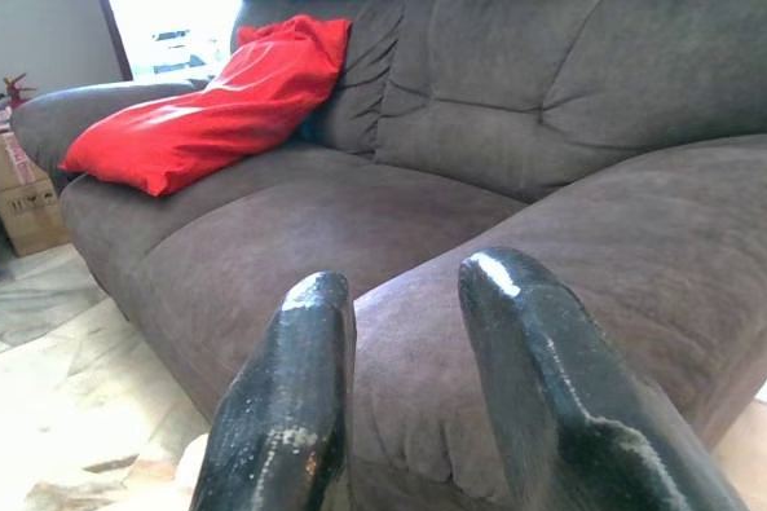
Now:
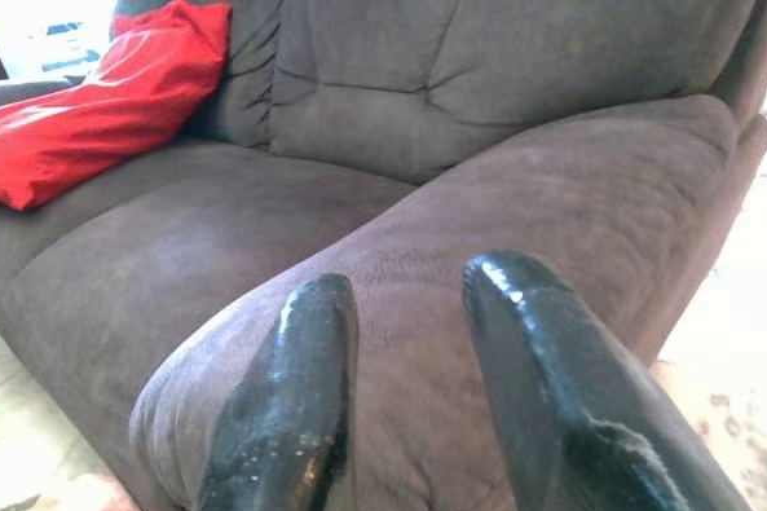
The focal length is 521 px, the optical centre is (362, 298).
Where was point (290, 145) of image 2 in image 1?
[396, 154]
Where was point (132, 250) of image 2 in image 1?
[257, 239]
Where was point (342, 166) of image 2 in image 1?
[446, 177]
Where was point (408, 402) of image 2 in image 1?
hidden
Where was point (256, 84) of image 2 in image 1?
[368, 96]
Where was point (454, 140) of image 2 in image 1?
[565, 160]
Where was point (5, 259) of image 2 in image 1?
[137, 239]
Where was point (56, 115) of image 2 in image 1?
[190, 115]
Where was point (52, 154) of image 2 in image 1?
[184, 149]
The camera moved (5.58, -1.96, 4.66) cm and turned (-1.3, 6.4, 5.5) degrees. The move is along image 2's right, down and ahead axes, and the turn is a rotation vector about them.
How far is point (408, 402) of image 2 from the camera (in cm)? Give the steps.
Same point in image 1: hidden, so can't triangulate
Depth by eye ≈ 24.0 cm
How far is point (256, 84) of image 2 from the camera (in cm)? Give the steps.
Same point in image 1: (368, 96)
Lens distortion: small
With the camera's turn undone = (368, 96) rotated by (1.3, -6.4, -5.5) degrees = (289, 84)
Parallax in x = 289 − 256 = 33 px
Pixels from centre = 289 − 362 = -73 px
Depth = (focal length × move right − pixels from centre × move ahead) ÷ parallax = (521 × 5.58 − (-73) × 4.66) ÷ 33 = (2907.18 − (-340.18)) ÷ 33 = 3247.36 ÷ 33 = 98.4 cm
